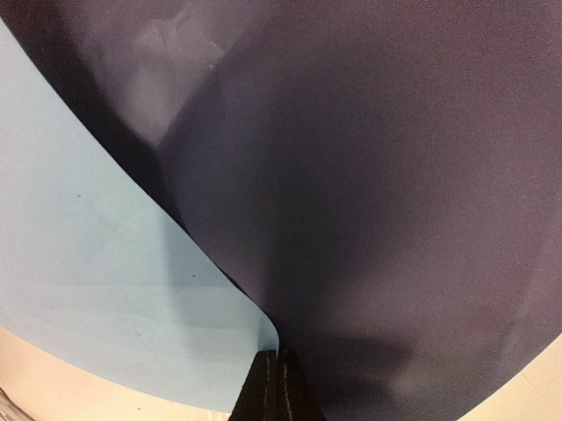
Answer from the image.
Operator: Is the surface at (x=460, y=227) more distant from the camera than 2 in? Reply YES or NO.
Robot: YES
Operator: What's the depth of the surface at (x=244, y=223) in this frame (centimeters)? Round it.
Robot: 8 cm
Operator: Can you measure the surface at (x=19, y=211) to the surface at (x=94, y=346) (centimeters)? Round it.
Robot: 6 cm
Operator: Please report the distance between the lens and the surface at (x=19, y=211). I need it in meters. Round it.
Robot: 0.09 m
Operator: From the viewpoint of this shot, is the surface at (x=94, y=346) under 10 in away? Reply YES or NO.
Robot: YES
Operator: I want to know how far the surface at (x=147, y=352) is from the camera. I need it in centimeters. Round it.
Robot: 10 cm
